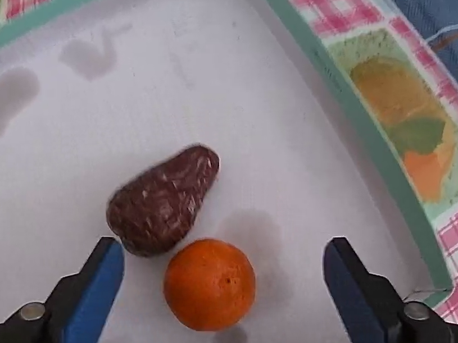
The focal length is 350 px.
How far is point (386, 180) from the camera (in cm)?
13.9
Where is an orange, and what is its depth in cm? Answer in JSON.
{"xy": [208, 280], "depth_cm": 11.7}
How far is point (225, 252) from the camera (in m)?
0.12
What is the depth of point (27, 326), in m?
0.07
